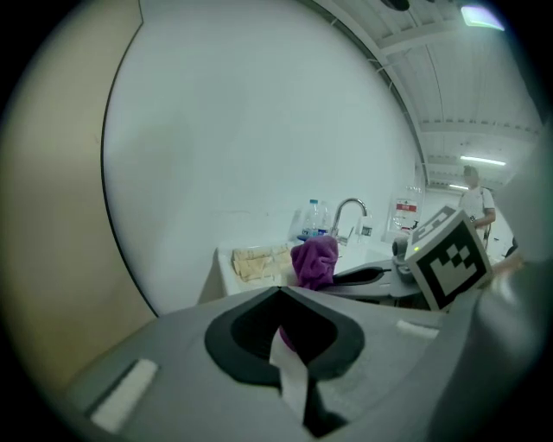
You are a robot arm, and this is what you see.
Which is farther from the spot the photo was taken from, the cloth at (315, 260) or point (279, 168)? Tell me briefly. The more distant is point (279, 168).
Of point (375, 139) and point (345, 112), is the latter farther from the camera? No
